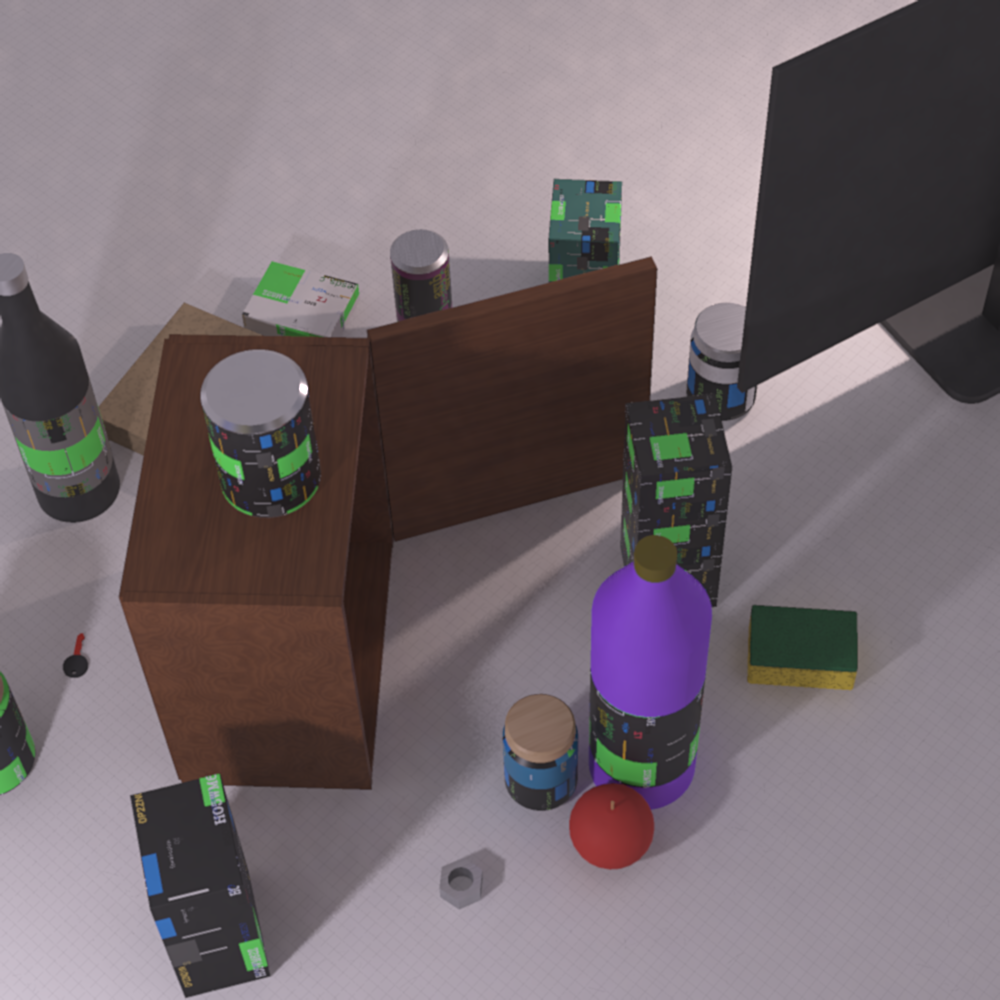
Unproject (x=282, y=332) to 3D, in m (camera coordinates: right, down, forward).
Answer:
(-0.206, -0.159, 1.954)

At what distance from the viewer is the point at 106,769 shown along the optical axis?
5.599 feet

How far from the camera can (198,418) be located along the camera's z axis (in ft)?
5.12

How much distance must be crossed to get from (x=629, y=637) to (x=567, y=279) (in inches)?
12.40

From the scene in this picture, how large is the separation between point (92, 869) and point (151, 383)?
472 mm

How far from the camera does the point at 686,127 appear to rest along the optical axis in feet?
6.94

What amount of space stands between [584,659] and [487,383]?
0.26m

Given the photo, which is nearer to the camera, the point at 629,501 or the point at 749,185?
the point at 629,501

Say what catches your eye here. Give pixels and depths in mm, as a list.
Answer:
- box (677, 482): 1621 mm
- bottle (648, 674): 1494 mm

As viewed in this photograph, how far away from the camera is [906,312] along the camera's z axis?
1953 millimetres

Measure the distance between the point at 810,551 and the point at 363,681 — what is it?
1.342 feet

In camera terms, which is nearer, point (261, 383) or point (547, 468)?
point (261, 383)

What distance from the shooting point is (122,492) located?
1.87 meters

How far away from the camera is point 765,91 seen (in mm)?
2142

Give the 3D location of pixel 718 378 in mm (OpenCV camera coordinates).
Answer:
(195, -108, 1841)

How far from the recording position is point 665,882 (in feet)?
5.37

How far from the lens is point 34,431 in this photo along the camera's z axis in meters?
1.74
